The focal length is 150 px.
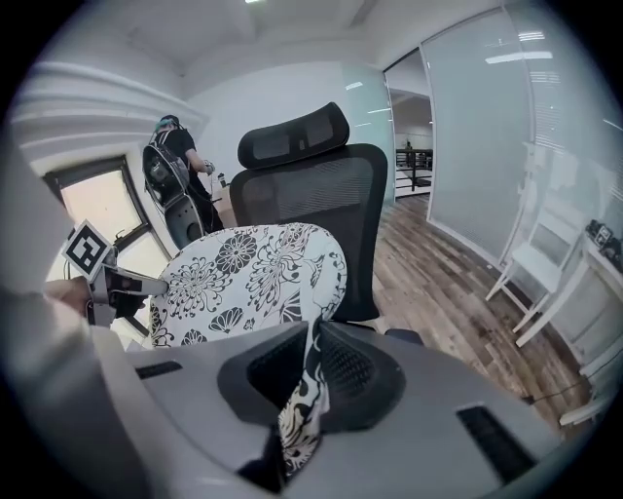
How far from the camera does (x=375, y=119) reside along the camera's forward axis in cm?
172.6

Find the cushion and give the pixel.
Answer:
(242, 278)

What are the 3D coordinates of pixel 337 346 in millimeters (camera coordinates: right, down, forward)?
(15, 62, 85)

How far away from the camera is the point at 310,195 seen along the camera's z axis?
0.414 meters

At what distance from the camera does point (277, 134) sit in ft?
1.306

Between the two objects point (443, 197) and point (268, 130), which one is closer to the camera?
point (268, 130)

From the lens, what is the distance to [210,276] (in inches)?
8.73

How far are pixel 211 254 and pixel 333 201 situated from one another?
0.324 meters

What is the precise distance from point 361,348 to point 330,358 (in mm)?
36

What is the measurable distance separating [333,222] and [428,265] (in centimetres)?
129.4

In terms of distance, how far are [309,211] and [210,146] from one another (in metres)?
2.378

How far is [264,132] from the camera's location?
0.402 m

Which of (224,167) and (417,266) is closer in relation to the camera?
(417,266)

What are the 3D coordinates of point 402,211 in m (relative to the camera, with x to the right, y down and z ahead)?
(1.490, -0.669, 2.221)

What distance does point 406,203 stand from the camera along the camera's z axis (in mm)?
2495

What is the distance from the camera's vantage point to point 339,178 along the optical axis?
0.381 metres

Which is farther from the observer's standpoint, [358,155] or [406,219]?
[406,219]

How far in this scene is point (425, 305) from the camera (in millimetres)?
878
